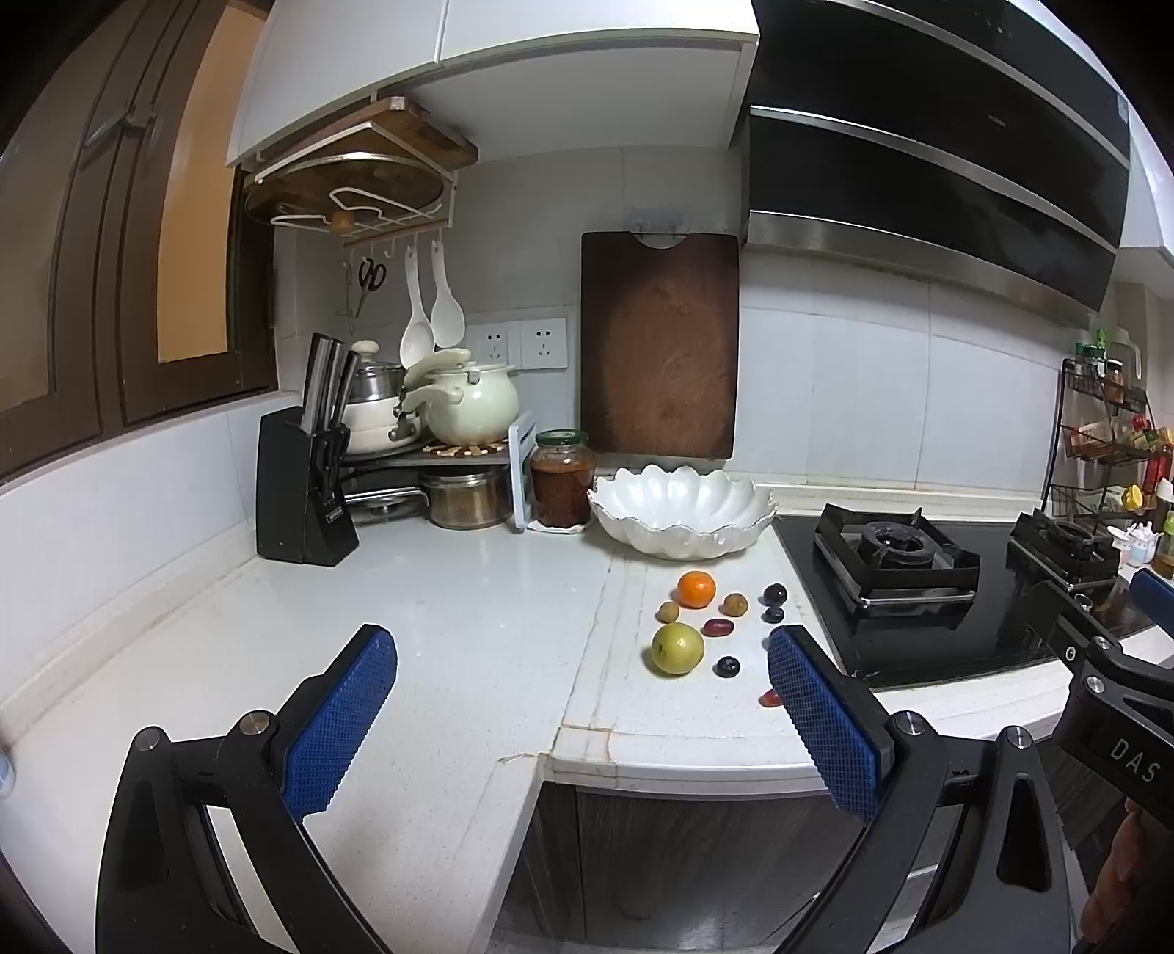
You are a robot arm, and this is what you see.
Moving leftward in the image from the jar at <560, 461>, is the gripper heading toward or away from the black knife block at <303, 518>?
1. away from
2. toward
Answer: 2
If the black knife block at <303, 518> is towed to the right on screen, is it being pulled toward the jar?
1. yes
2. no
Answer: 1
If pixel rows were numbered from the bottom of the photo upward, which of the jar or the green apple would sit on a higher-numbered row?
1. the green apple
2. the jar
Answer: 2
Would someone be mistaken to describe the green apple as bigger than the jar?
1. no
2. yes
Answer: 2
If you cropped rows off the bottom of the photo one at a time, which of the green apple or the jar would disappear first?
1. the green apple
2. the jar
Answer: 1
